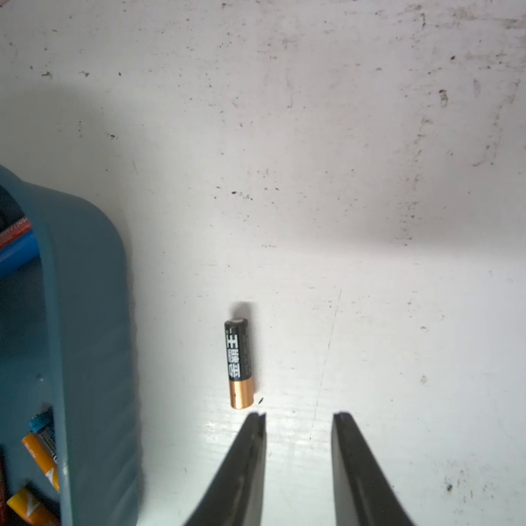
(1) Can you tell me how I should move the hand, sideways, vertically and forward or back, to get to the teal storage box located at (50, 314)? Answer in a sentence.
Solution: Travel 4.1 inches to the left, 0.5 inches up and 1.6 inches forward.
(2) From the tips of the fingers, how far forward along the approach axis is the black-and-copper battery located at (239, 366)? Tell me briefly.
Solution: Looks like 2.6 inches.
(3) To center the gripper on the black-and-copper battery located at (239, 366), go left or right? Tell me briefly.
Solution: Left, judging by the image.
(4) Before grasping the blue battery located at (23, 249), what lateral and vertical alignment move is needed? Answer in a sentence.
Solution: Move 6.5 inches to the left and 0.5 inches up to align with the blue battery located at (23, 249).
(5) camera to the blue battery located at (23, 249) distance pls
Answer in a sentence.
Solution: I'd estimate 7.1 inches.
